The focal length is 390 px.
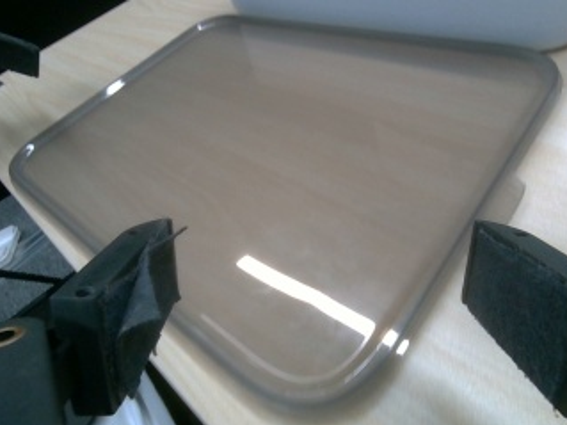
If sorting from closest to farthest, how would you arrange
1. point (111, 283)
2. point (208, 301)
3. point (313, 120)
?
point (111, 283)
point (208, 301)
point (313, 120)

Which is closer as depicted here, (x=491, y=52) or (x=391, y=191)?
(x=391, y=191)

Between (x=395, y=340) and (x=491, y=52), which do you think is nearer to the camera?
(x=395, y=340)

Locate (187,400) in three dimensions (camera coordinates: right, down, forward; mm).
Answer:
(-39, 76, 156)

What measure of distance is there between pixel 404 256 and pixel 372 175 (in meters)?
0.052

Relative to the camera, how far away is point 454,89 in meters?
0.226

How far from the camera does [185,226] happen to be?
0.702 ft

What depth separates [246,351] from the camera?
0.531ft

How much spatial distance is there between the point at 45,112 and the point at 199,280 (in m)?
0.271

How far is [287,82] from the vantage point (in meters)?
0.277

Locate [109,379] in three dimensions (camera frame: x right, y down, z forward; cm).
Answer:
(-3.0, 2.9, 6.7)

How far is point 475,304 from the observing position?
0.095 metres

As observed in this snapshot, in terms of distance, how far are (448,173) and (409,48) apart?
11.7cm

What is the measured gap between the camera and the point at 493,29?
0.235 m

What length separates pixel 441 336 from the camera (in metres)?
0.145

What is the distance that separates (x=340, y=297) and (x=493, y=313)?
82 millimetres

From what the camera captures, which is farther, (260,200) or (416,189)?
(260,200)

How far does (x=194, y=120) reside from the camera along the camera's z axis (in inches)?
10.97

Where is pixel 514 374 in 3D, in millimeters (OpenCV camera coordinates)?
(79, 55, 131)

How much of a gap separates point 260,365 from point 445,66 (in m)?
0.207

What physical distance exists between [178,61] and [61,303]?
323mm

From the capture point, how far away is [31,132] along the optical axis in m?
0.338

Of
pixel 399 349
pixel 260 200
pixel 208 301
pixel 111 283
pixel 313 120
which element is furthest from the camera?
pixel 313 120
